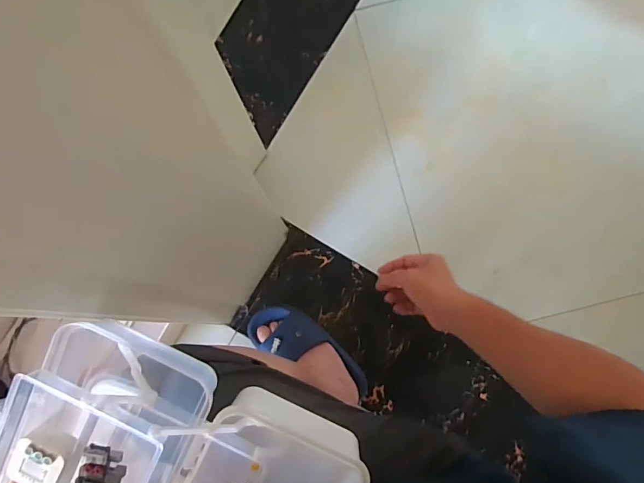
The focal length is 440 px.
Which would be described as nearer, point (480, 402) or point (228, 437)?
point (228, 437)

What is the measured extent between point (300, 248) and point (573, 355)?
643mm

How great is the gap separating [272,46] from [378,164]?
0.37m

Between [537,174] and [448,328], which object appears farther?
[537,174]

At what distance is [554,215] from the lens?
0.91 meters

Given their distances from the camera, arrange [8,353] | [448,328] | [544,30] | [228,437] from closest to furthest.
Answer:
[228,437], [448,328], [8,353], [544,30]

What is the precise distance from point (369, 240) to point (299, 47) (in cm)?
47.2

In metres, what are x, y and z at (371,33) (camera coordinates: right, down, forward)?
(0.112, -0.457, 1.041)

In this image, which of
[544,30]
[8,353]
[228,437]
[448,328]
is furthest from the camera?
[544,30]

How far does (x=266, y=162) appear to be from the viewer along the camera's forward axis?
3.305ft

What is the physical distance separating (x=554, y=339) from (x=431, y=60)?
0.75 m

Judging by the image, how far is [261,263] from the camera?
3.104ft

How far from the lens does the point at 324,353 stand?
0.86 m

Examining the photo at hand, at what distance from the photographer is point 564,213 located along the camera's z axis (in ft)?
2.96

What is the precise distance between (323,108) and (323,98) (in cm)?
2.3

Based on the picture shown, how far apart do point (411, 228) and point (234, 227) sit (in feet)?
1.26

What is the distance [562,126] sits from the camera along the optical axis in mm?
920

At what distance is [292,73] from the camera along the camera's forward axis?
3.466 feet

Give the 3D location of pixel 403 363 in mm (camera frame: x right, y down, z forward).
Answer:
(179, 270, 924)

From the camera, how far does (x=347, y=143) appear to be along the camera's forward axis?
101.6cm

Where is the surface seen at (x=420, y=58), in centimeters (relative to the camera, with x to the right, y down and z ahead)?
(21.8, -39.3, 101.0)

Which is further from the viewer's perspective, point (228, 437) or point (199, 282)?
point (199, 282)

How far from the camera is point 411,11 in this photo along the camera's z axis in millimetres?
1034
